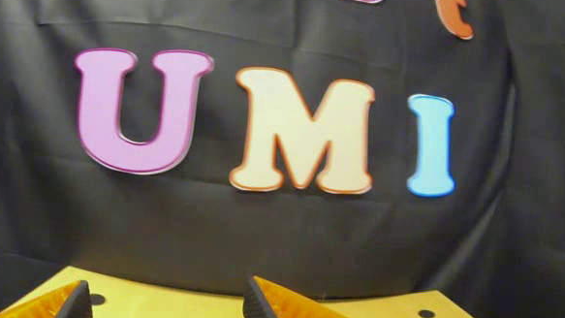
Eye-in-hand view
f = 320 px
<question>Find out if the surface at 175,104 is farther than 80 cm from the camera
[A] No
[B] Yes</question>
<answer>[A]</answer>
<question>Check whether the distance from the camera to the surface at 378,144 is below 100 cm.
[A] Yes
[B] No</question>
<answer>[A]</answer>
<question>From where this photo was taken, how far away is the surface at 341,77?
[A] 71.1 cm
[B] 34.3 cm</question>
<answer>[A]</answer>
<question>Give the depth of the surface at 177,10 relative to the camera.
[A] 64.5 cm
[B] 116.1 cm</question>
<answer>[A]</answer>
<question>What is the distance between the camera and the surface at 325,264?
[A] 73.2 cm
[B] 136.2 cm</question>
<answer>[A]</answer>
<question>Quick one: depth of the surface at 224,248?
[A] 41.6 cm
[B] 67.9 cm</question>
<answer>[B]</answer>
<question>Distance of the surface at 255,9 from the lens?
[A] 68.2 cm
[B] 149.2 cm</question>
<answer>[A]</answer>
